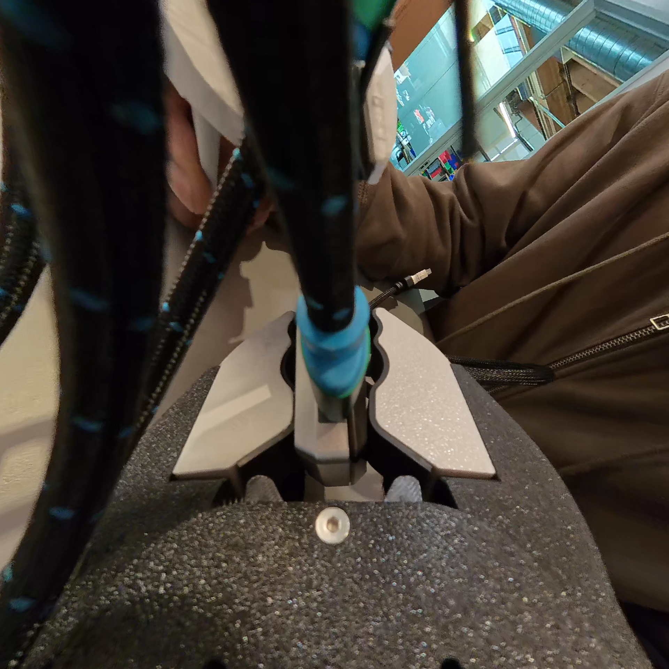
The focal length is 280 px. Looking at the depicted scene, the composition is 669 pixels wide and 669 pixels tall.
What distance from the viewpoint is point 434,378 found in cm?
8.7

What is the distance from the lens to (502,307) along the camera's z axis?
0.990 feet

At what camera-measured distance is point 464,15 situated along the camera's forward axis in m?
0.369

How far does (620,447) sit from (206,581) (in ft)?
1.001

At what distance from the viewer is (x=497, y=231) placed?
1.077 ft

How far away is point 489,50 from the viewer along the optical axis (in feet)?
11.022

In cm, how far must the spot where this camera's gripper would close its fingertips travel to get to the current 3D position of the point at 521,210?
30.1

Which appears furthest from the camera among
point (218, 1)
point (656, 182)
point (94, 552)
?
point (656, 182)

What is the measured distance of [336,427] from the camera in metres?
0.070

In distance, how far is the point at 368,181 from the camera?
0.223 ft

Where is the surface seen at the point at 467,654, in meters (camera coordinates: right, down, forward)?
(0.018, 0.042, 0.037)

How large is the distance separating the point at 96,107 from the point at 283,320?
9.2 centimetres

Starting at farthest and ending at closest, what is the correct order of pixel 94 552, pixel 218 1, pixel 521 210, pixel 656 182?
1. pixel 521 210
2. pixel 656 182
3. pixel 94 552
4. pixel 218 1

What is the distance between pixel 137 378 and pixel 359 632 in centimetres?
4.8

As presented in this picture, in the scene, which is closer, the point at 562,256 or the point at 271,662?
the point at 271,662

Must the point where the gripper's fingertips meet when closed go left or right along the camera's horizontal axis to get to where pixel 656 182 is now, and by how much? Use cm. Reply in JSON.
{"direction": "right", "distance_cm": 26.4}

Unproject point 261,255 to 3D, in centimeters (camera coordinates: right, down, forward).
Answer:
(-5.5, -5.9, 21.2)

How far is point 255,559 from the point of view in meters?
0.046

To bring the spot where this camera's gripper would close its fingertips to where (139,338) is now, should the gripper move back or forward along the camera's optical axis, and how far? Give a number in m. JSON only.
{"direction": "back", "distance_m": 0.106}

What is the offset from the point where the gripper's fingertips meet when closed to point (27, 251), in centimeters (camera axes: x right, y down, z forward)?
(-5.7, -0.6, -9.1)

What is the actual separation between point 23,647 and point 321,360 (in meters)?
0.067

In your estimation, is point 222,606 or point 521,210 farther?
point 521,210

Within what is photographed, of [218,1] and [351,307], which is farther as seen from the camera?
[351,307]

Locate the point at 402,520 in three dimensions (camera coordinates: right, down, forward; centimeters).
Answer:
(1.2, 3.3, 5.0)

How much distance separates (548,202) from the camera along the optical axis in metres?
0.302

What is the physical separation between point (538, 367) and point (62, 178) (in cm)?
32.3

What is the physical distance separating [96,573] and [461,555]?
61 millimetres
